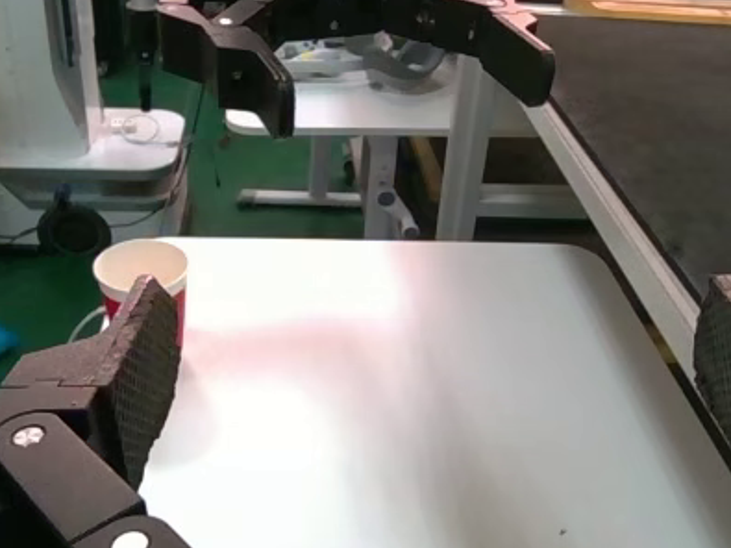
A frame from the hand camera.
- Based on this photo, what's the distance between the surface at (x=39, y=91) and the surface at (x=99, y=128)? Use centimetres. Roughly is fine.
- ~20 cm
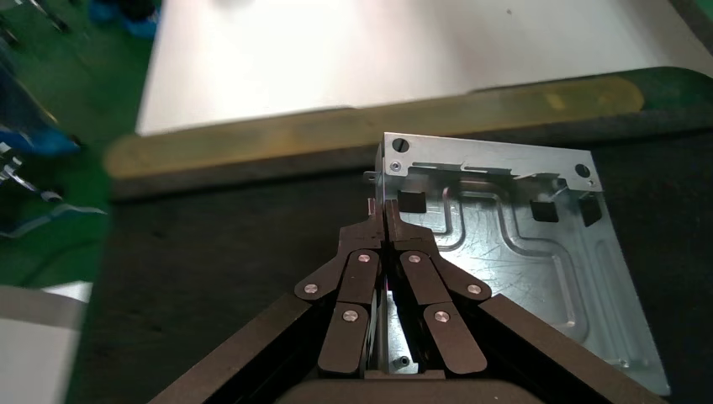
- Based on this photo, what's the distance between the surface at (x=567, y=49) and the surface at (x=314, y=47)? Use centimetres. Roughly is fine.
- ~23 cm
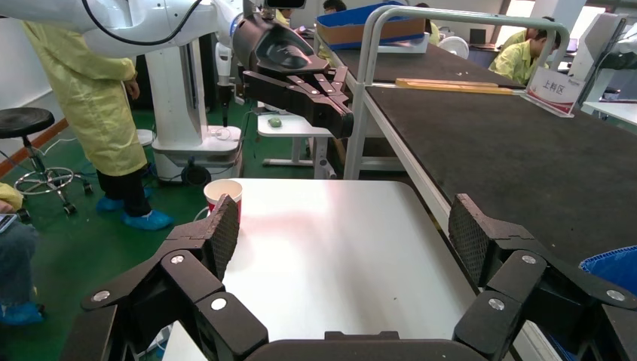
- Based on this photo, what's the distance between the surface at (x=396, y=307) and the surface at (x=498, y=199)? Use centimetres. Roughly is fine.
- ~25 cm
